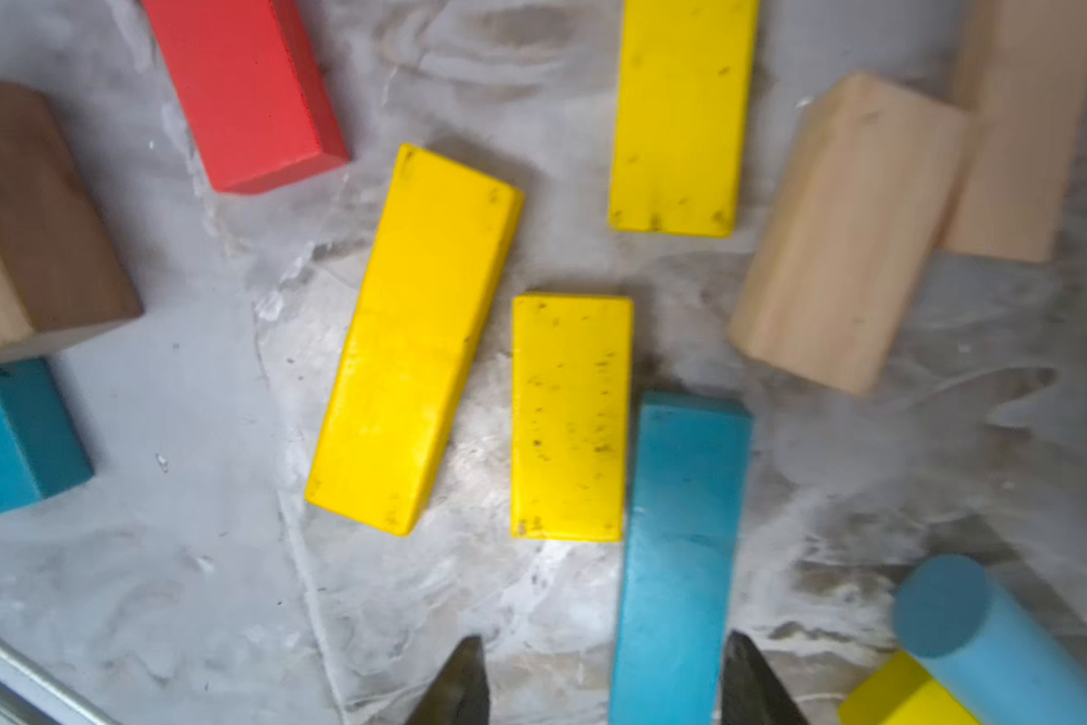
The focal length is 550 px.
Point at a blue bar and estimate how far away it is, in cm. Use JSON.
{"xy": [680, 561], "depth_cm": 14.5}
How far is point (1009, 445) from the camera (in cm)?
15.4
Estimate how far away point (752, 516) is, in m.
0.158
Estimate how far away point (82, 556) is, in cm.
16.5
